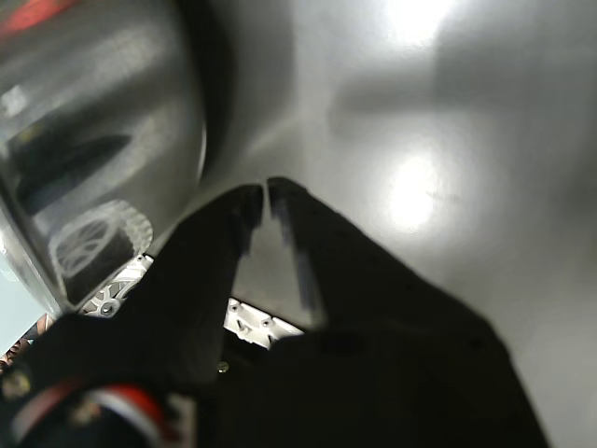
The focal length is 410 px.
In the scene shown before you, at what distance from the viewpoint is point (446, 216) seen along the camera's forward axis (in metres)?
0.135

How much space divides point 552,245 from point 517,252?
0.049 feet

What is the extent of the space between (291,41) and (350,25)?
2.4 centimetres

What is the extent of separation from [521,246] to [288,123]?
9.8cm

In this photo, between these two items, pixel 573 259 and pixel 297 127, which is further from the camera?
pixel 297 127

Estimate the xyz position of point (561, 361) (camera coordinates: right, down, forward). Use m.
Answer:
(0.124, 0.061, 0.137)

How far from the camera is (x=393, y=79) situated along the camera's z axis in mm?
114

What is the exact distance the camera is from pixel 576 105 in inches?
3.22

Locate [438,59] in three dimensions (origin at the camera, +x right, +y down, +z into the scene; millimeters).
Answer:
(43, -48, 101)

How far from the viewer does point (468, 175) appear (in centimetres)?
11.9

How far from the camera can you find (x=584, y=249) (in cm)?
10.5

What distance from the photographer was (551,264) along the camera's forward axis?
117mm

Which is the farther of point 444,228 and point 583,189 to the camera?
point 444,228

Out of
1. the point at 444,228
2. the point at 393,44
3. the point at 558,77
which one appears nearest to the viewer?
the point at 558,77

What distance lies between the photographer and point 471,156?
11.5 centimetres

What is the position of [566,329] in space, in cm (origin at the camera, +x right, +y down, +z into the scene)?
(11.4, 4.2, 12.7)

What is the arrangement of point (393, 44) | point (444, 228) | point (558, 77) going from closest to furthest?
1. point (558, 77)
2. point (393, 44)
3. point (444, 228)

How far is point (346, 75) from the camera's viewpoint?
0.402 feet

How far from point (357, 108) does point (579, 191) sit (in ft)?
0.262

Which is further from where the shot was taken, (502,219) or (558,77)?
(502,219)

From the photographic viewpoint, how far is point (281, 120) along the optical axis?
0.151m

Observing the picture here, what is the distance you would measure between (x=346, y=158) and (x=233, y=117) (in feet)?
0.171

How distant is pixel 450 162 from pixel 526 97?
37mm
